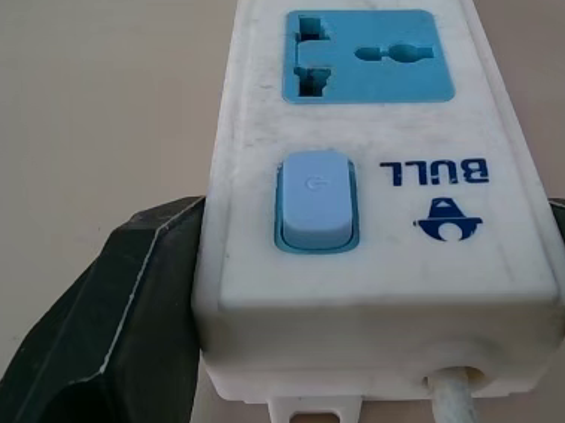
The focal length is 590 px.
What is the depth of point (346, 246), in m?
0.08
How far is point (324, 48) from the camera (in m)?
0.12
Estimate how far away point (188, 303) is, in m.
0.08
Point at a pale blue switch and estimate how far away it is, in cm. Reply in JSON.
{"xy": [315, 176], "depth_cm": 8.6}
